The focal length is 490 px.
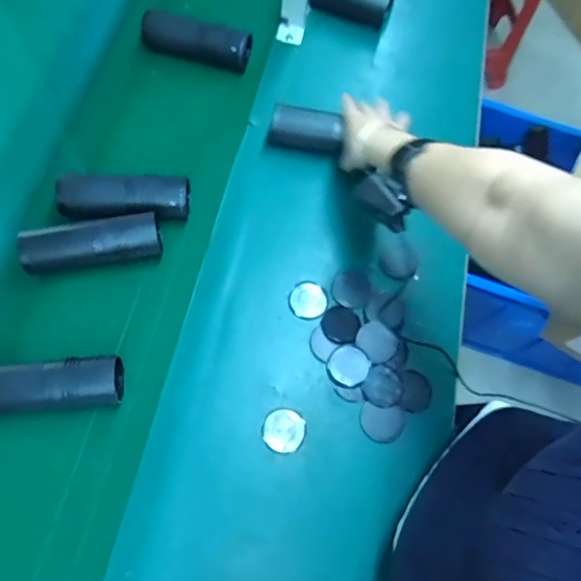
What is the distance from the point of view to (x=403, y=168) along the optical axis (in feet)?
1.650

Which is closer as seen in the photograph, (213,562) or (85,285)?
(213,562)

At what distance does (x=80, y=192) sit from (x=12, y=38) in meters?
0.428

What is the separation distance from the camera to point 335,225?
0.691 meters

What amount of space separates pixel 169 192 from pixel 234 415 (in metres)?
0.292

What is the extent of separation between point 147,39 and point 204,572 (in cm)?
74.0

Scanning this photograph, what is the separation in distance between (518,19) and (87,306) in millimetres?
1765

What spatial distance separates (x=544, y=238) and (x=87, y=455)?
52.7 centimetres

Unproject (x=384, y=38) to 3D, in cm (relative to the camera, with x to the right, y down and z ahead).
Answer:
(16.4, -43.8, 85.8)

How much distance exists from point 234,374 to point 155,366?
4.55 inches

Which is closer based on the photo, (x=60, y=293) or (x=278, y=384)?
(x=278, y=384)

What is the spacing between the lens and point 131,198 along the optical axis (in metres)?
0.634

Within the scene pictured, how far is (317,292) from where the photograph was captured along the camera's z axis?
649mm

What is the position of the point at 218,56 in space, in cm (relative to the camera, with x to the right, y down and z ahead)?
(-11.1, -35.8, 75.2)

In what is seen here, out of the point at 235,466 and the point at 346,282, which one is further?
the point at 346,282

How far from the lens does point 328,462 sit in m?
0.574

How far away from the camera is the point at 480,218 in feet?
1.321

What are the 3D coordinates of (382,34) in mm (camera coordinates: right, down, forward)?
(160, -444, 855)

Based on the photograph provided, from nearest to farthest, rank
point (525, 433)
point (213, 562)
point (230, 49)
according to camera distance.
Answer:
point (525, 433) < point (213, 562) < point (230, 49)

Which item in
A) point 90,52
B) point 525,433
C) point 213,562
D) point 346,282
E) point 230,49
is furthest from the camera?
point 90,52

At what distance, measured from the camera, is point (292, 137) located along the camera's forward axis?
686mm

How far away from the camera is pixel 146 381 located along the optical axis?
2.028ft

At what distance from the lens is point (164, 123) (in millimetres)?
880
